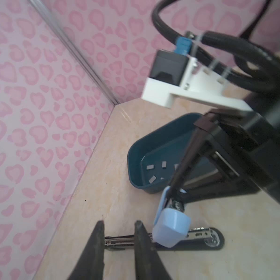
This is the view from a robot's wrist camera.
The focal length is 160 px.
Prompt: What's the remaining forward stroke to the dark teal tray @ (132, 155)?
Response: Approximately 14.7 in.

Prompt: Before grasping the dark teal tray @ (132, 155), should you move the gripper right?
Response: Yes.

